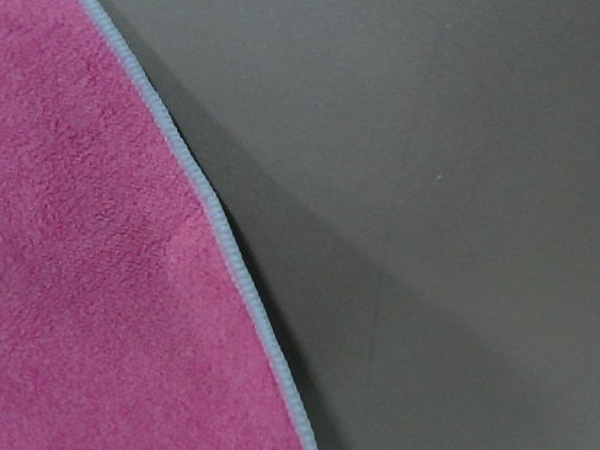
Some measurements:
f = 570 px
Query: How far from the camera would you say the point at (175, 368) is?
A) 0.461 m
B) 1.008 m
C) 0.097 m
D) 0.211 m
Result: D)
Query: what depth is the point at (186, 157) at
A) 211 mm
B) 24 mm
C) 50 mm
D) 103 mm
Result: A)
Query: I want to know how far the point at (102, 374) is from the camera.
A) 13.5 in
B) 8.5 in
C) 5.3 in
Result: B)
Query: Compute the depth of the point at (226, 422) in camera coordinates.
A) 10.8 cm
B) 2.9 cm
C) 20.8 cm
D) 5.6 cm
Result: C)
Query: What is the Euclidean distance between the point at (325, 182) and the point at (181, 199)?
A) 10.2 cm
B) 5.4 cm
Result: B)
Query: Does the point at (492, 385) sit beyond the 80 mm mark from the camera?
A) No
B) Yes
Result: B)
